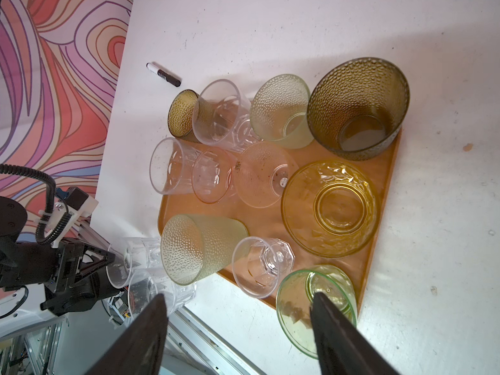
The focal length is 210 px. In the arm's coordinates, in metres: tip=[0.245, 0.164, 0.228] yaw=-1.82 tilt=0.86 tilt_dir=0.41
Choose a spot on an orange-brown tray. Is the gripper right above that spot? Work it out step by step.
Orange-brown tray: pixel (261, 221)
Spot straight below the gripper: (332, 252)
Gap right in the image ≈ -0.097 m
Gap up in the image ≈ 0.036 m
Image right, in the arm's axes = (cos(yaw), sin(yaw)) = (cos(-1.82), sin(-1.82)) = (-0.247, -0.969)
Image up, in the arm's axes = (-sin(yaw), cos(yaw)) = (0.969, -0.247)
Move = gap right × image right + gap up × image up = -0.097 × (-0.247, -0.969) + 0.036 × (0.969, -0.247) = (0.059, 0.085) m
New position = tip + move = (0.245, 0.164) + (0.059, 0.085) = (0.304, 0.249) m
Distance to move = √(0.059² + 0.085²) = 0.103 m
Lined up (within 0.02 m)? 0.103 ≥ 0.02, so no
